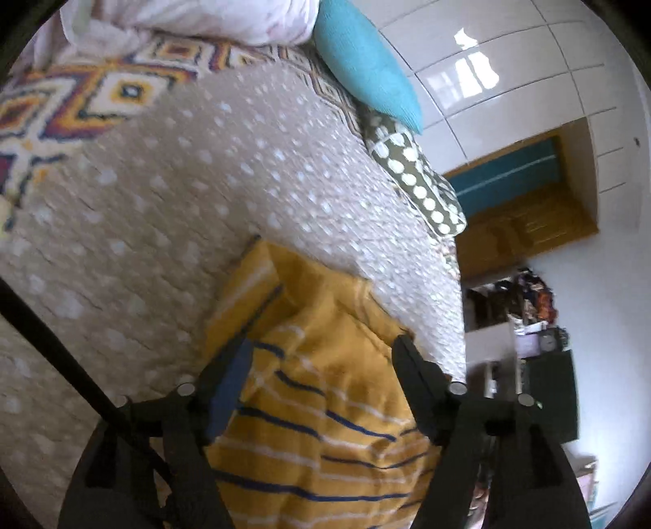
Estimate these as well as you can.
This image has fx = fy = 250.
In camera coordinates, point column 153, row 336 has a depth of 132mm.
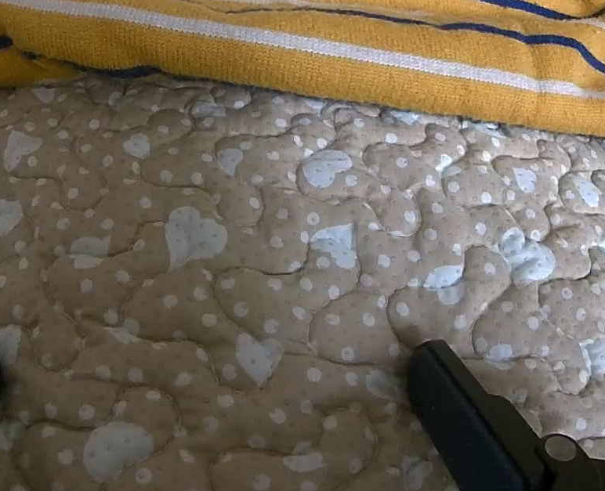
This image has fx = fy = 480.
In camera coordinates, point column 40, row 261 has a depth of 114mm.
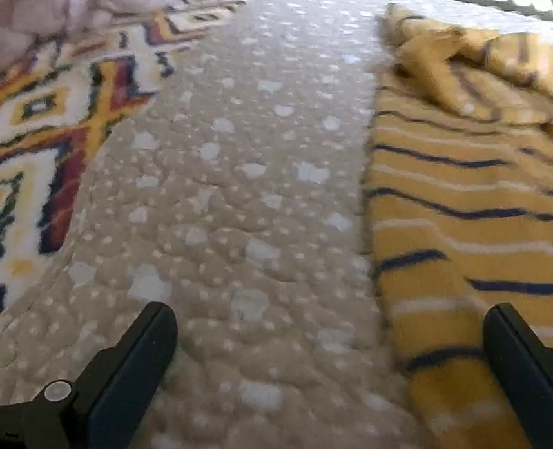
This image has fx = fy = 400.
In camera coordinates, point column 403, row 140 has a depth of 214mm.
